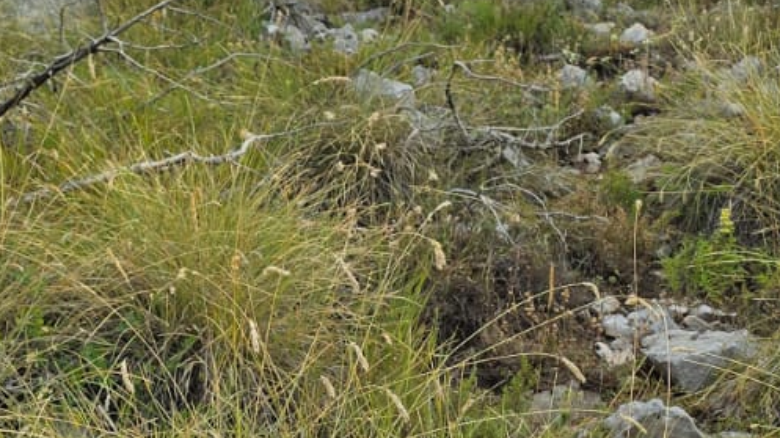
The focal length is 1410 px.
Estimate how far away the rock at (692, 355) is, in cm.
335.4
